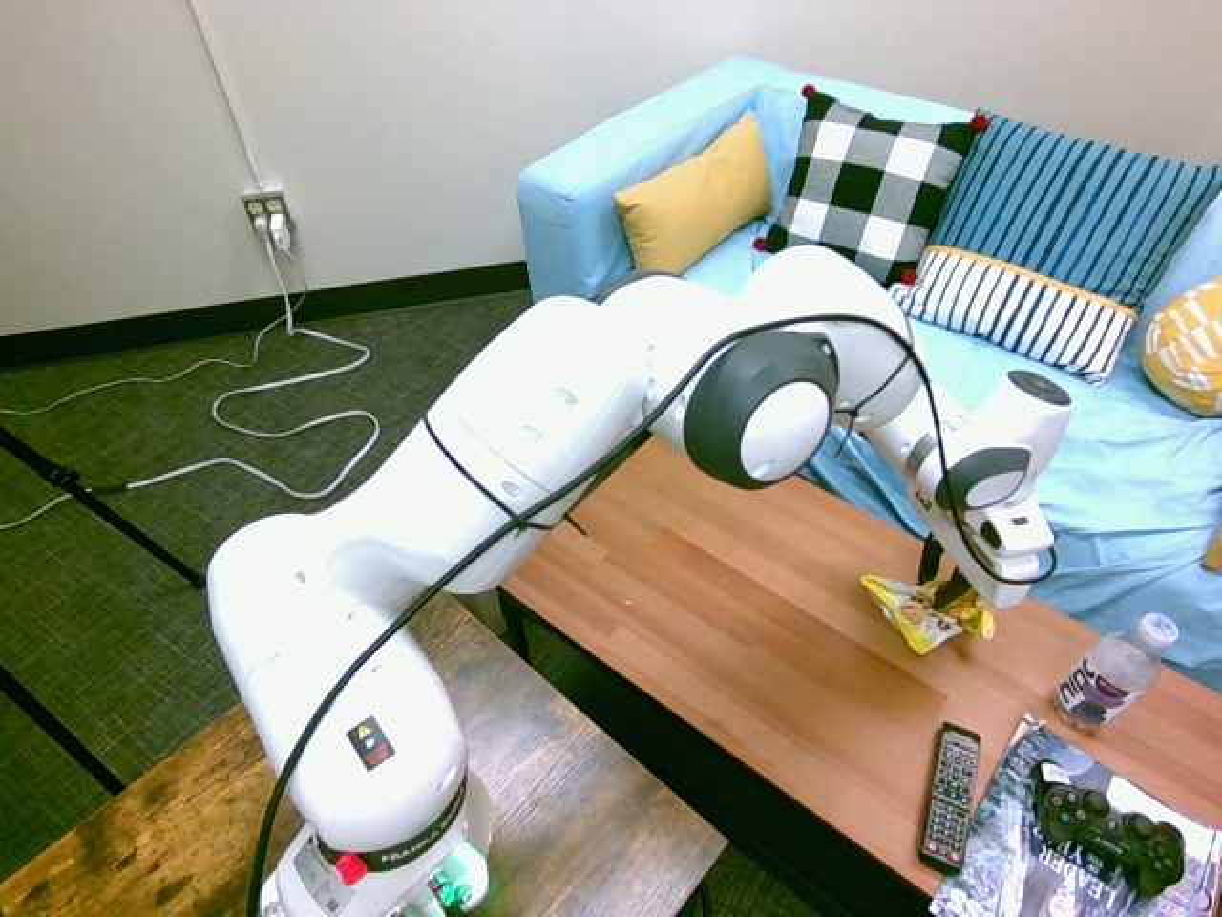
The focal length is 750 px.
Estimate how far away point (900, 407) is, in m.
0.592
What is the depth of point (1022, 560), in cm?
81.9
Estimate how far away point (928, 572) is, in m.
0.986
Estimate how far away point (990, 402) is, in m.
0.762
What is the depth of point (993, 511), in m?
0.824
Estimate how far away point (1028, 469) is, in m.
0.756
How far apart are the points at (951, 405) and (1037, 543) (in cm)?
18.3
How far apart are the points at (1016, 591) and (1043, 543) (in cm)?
6.3
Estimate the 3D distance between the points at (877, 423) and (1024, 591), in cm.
38.5
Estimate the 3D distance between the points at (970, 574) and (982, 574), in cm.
2.1
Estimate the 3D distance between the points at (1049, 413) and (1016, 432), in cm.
3.7
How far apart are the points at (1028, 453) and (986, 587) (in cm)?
18.8
